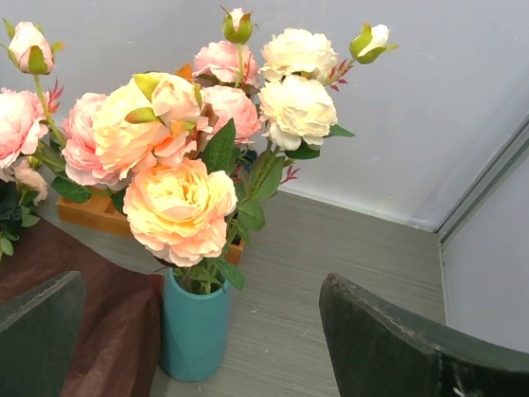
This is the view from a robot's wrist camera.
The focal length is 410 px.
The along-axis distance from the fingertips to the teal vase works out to 14.8 cm.
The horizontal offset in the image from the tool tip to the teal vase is 0.8 cm left.
